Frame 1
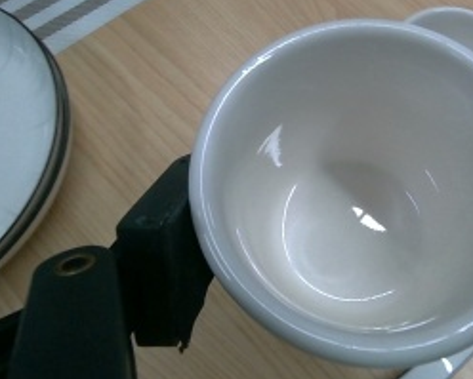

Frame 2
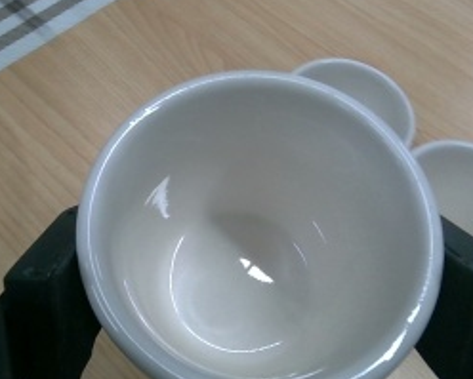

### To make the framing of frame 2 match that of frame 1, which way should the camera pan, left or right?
left

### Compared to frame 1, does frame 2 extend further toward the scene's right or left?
right

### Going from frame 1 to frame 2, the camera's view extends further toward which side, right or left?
right

